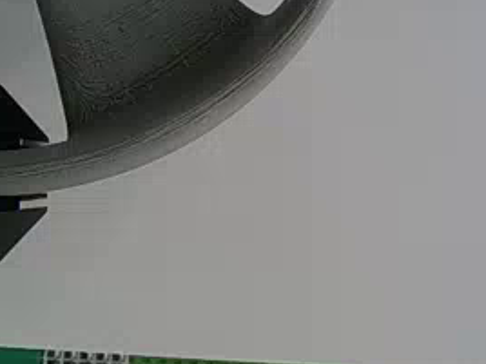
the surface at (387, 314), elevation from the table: 0.0 cm
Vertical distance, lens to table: 29.3 cm
